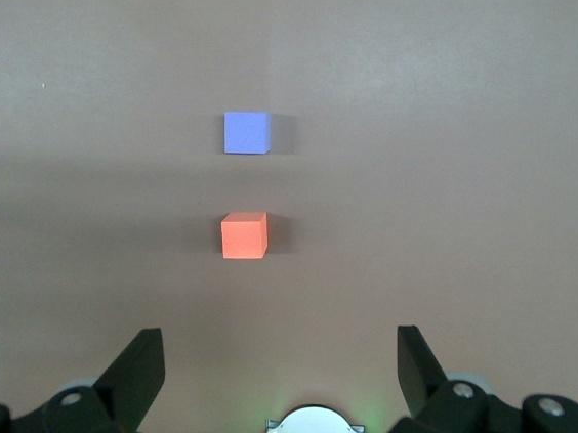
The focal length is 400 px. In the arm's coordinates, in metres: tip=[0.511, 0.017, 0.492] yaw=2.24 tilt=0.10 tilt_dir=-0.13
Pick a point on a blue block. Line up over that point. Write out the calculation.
Blue block: pixel (246, 128)
Spot straight below the gripper: (318, 170)
Offset right in the picture ~ -0.102 m
Offset up in the picture ~ 0.071 m
Picture right, in the arm's axes = (cos(yaw), sin(yaw)) = (cos(2.24), sin(2.24)) = (-0.620, 0.784)
Picture up, in the arm's axes = (-sin(yaw), cos(yaw)) = (-0.784, -0.620)
Move = offset right * picture right + offset up * picture up = -0.102 * (-0.620, 0.784) + 0.071 * (-0.784, -0.620) = (0.008, -0.124) m
Target = tip + move = (0.511, 0.017) + (0.008, -0.124) = (0.519, -0.107) m
Distance to move = sqrt(0.008**2 + (-0.124)**2) = 0.124 m
Lined up before moving (within 0.02 m)? 0.124 >= 0.02, so no
